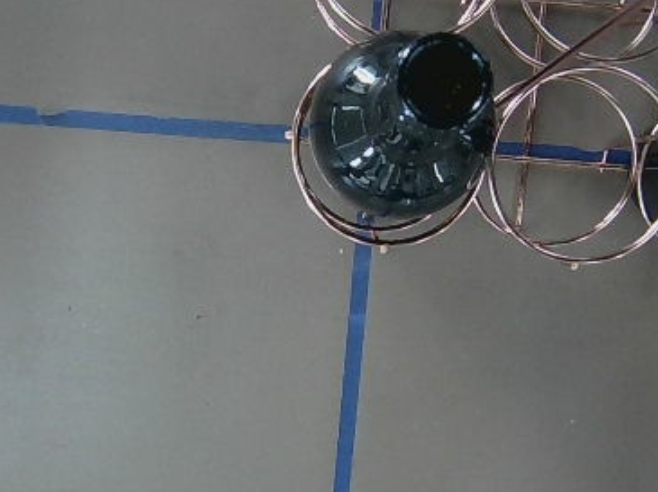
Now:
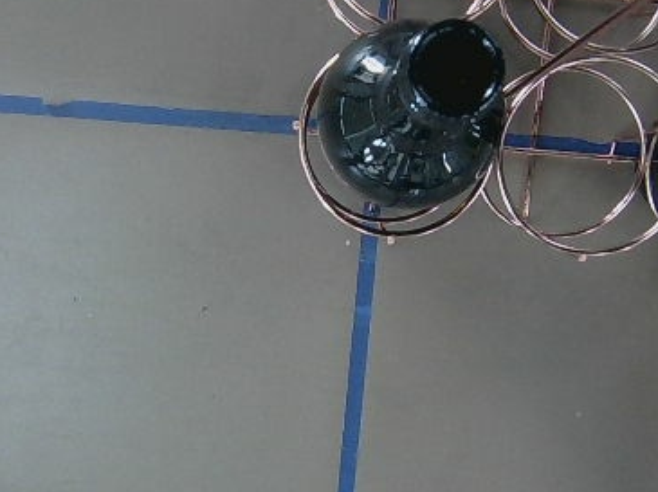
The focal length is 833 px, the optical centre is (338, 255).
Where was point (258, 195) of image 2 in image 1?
[252, 204]
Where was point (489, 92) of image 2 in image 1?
[477, 105]
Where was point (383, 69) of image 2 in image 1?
[373, 80]
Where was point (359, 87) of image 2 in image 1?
[350, 98]
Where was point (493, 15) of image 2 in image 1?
[484, 25]
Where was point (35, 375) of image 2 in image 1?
[30, 385]
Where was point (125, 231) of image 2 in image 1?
[119, 240]
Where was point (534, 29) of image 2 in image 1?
[525, 39]
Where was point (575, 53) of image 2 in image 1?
[566, 62]
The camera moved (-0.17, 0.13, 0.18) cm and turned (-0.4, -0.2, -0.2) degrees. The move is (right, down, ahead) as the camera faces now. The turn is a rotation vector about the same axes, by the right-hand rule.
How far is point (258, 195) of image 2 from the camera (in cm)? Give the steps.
Match in image 1: (252, 204)
Lens distortion: small
Without the rotation = (252, 204) rotated by (0.4, 0.2, 0.2) degrees = (255, 198)
Shift in x = 255 - 258 = -3 px, too small to triangulate
Depth by eye: about 47.6 cm
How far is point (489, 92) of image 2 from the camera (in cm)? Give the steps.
Match in image 1: (477, 105)
Lens distortion: small
Without the rotation = (477, 105) rotated by (0.4, 0.2, 0.2) degrees = (481, 99)
Shift in x = 481 - 489 = -8 px, too small to triangulate
Depth by eye: about 22.0 cm
